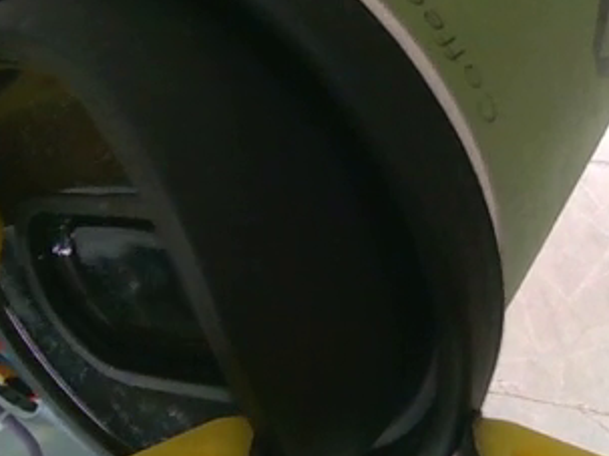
Estimate the distance between the camera and the spot at (191, 131). Give it in meters. No need to be exact.

0.07 meters.

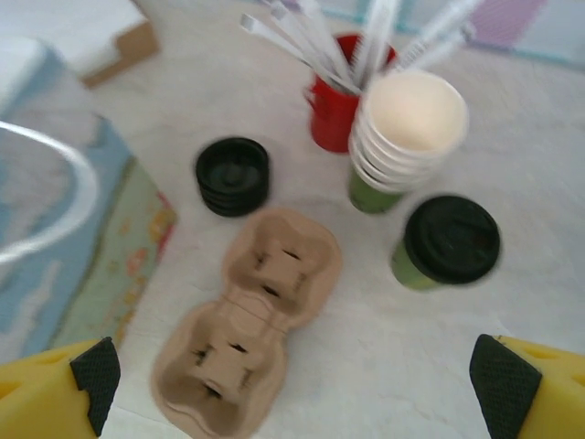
Estimate the distance between the camera and the spot at (246, 287). Give it in meters. No need to be exact.

0.35 meters.

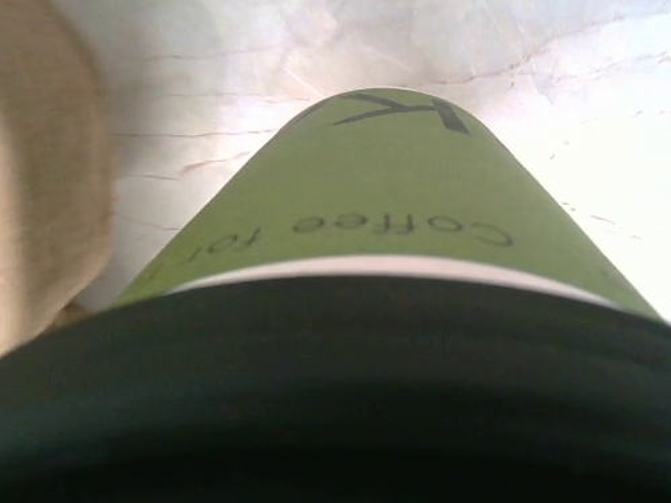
Estimate the distance between the camera and the spot at (64, 298). Give it in meters. No need to be exact.

0.14 meters.

